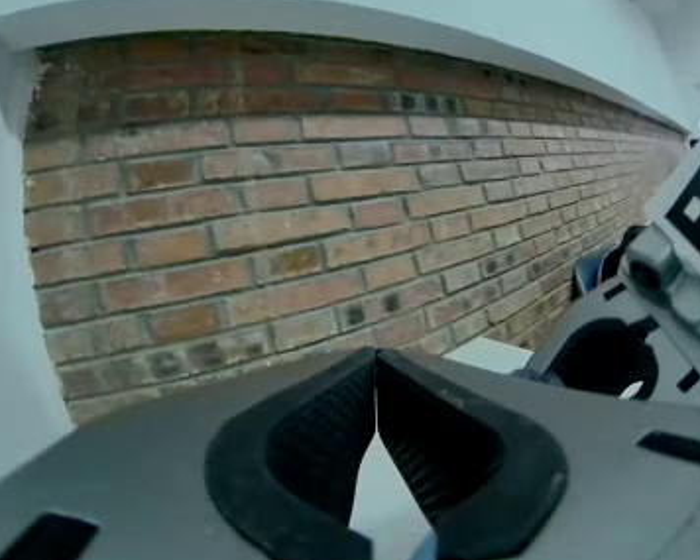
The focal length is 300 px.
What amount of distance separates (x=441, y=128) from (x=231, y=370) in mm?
655

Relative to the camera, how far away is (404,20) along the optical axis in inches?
15.93

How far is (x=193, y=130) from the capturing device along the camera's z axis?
1.362 feet

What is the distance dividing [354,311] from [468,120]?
547mm

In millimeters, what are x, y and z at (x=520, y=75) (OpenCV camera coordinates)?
(558, -639, 725)

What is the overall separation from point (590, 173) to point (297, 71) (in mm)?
1160

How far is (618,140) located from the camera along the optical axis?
3.541ft

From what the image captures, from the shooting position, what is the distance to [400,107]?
1.844 ft

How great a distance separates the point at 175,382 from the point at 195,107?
0.446 meters

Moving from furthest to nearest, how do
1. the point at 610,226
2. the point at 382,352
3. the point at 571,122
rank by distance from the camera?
the point at 610,226, the point at 571,122, the point at 382,352

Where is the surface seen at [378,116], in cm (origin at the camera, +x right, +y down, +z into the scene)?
(5.7, -33.2, 54.4)

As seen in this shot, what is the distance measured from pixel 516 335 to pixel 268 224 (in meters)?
0.685

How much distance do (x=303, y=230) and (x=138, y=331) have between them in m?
0.309

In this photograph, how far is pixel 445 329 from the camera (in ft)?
2.112

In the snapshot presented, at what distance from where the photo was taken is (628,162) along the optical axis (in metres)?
1.139

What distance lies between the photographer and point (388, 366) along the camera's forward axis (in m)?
0.103

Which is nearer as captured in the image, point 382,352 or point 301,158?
point 382,352

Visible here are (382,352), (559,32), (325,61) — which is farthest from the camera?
(559,32)

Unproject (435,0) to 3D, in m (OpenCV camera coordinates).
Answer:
(0.168, -0.538, 0.406)

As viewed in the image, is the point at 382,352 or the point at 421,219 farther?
the point at 421,219

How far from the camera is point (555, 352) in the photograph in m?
0.164

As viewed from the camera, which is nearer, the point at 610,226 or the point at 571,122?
the point at 571,122

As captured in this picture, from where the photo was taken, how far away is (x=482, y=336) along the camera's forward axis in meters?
0.695
